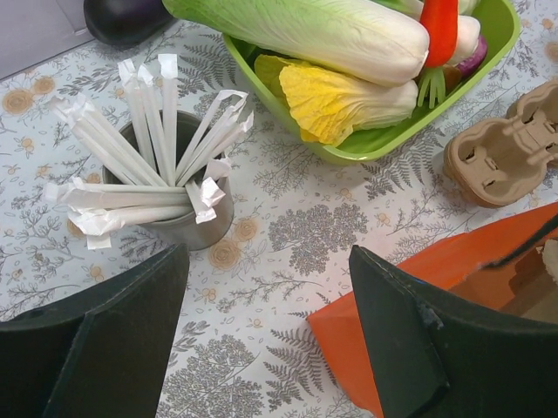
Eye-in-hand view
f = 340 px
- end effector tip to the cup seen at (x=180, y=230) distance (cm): 18.2
